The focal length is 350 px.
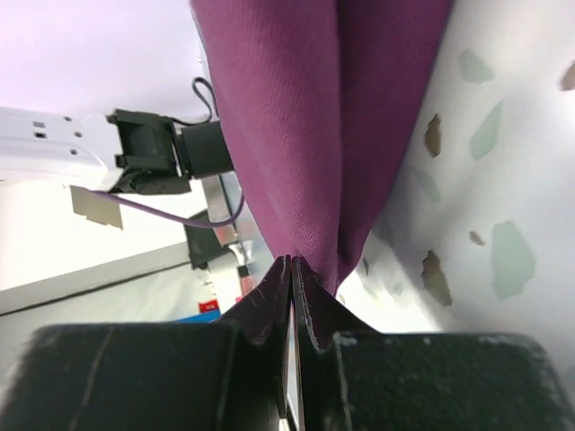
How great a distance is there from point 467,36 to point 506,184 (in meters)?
0.035

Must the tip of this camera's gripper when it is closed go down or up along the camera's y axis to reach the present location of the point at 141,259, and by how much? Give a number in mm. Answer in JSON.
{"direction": "down", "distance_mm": 249}

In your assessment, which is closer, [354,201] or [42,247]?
[354,201]

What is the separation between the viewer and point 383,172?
120 millimetres

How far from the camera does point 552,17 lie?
0.206 ft

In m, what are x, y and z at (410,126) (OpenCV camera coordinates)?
(0.035, -0.029, 0.108)

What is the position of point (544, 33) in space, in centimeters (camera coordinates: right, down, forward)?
(4.6, -3.5, 6.5)

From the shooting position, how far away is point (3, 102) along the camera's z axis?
570 millimetres

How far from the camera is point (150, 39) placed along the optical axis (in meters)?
0.575

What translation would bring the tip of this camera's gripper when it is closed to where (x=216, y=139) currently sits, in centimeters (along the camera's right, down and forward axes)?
(-8.6, -10.9, 24.5)

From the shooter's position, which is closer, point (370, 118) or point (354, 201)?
point (370, 118)

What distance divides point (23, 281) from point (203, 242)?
109.0 cm

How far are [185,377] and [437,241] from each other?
10.0cm

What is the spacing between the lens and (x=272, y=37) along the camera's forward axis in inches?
3.51

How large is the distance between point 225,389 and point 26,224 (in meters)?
2.766

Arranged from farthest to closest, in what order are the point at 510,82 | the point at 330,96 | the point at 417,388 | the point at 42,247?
the point at 42,247 → the point at 330,96 → the point at 510,82 → the point at 417,388

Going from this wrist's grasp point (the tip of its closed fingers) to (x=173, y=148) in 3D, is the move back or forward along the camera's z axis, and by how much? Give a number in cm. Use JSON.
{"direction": "forward", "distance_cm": 23.4}

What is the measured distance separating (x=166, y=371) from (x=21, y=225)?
2774 mm

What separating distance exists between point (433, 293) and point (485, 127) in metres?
0.062

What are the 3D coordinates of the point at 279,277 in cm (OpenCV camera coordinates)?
(-0.5, 1.8, 11.5)

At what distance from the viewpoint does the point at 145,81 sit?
0.635 meters

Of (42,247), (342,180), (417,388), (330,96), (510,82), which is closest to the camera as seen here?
(417,388)

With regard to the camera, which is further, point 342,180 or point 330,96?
point 342,180

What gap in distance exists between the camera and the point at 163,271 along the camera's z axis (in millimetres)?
2661

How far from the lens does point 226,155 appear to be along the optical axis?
0.401 metres

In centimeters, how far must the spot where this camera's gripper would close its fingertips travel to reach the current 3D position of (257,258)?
44.5

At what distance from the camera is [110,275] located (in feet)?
8.025
